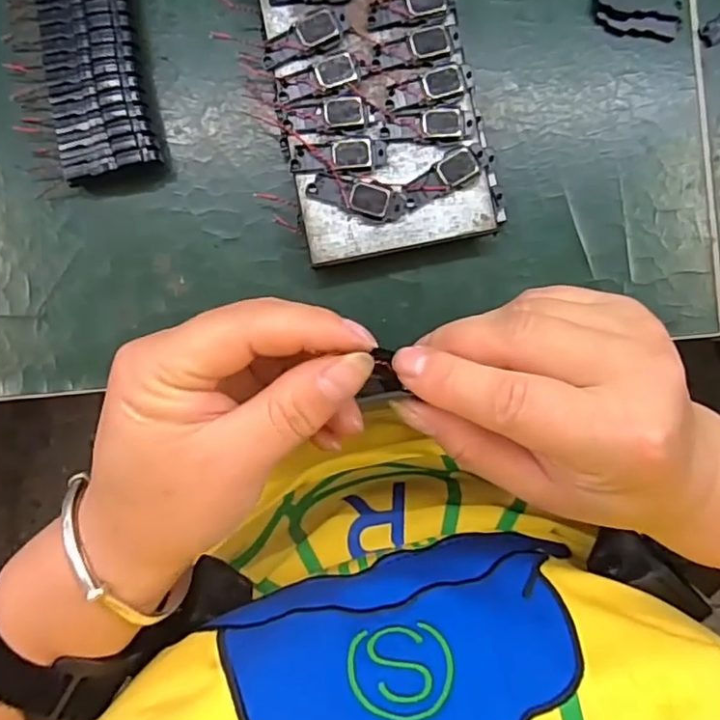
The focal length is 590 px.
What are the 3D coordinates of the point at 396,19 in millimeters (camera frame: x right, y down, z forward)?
(16, -143, 236)

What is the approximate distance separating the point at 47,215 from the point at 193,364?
0.409ft

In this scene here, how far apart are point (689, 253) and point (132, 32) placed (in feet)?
0.86

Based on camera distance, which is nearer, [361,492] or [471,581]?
[471,581]

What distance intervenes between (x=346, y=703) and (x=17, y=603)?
0.12 m

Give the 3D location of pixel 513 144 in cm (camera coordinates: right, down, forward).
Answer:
(7.1, -9.9, 25.8)

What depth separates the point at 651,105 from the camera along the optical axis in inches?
10.09

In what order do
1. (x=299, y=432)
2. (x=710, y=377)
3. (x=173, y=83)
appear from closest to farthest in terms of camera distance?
(x=299, y=432) → (x=173, y=83) → (x=710, y=377)

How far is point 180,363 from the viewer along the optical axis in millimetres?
184

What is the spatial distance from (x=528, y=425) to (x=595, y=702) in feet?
0.35

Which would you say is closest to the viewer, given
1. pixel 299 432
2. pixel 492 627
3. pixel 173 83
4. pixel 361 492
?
pixel 299 432

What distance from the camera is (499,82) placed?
0.26 m

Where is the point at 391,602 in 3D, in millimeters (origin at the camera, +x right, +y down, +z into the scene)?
(13, 93, 235)

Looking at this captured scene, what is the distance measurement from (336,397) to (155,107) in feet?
0.53

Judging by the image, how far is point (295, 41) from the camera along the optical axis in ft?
0.77

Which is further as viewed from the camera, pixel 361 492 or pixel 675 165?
pixel 361 492

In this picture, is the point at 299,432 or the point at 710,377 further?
the point at 710,377

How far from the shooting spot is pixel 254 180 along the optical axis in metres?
0.26

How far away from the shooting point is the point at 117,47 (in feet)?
0.79

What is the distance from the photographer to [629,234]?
26.0cm

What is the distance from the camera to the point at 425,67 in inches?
9.34

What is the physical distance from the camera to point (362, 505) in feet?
1.01
